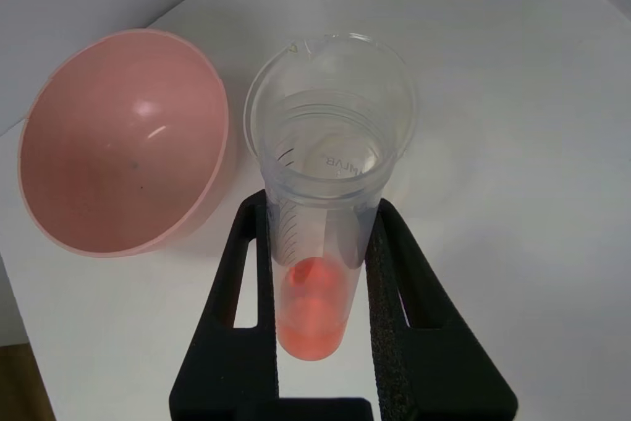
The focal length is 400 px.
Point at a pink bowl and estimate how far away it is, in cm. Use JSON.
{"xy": [127, 155], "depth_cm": 31.7}
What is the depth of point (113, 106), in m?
0.30
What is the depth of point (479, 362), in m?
0.07
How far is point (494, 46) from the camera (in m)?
0.28
